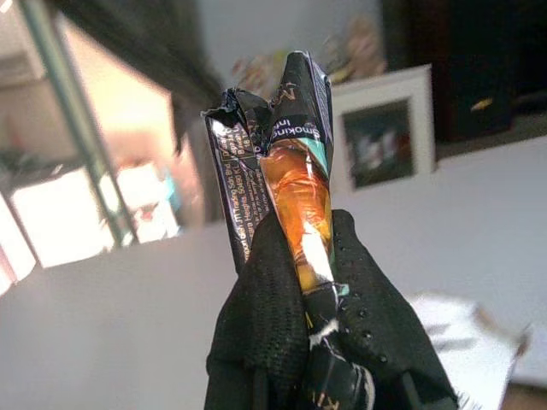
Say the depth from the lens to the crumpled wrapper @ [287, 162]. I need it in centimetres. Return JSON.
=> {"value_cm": 8.1}
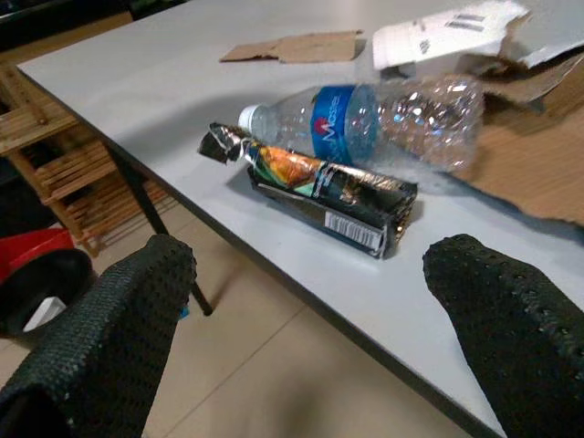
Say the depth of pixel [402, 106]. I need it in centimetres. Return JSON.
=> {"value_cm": 19.8}
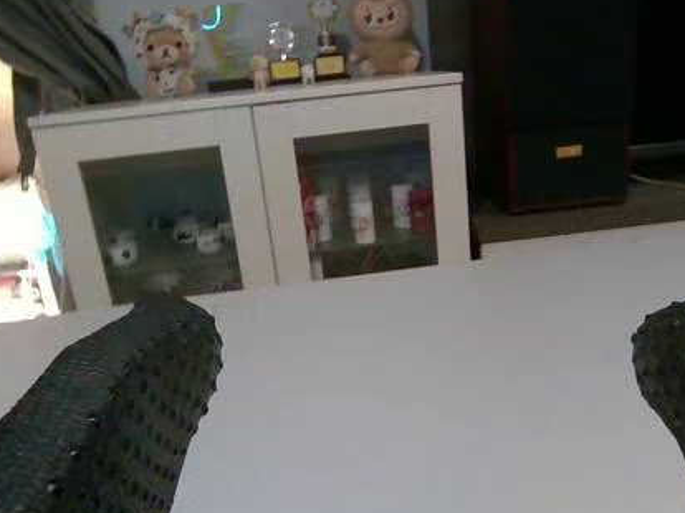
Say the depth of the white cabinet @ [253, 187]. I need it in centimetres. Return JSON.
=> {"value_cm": 108.2}
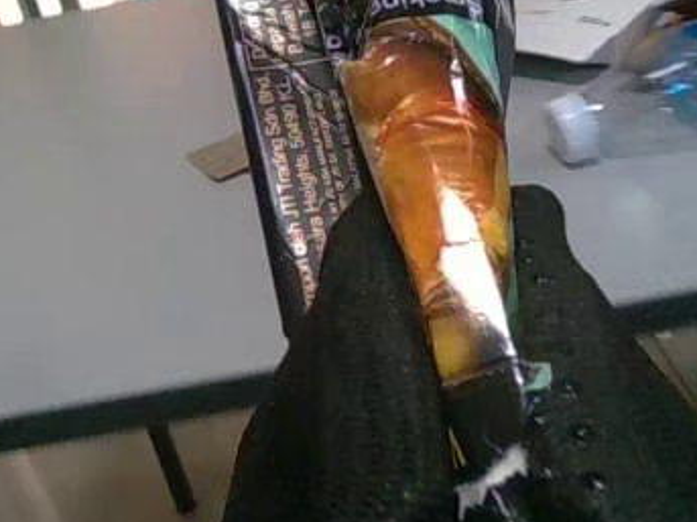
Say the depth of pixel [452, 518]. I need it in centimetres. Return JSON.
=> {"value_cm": 6.0}
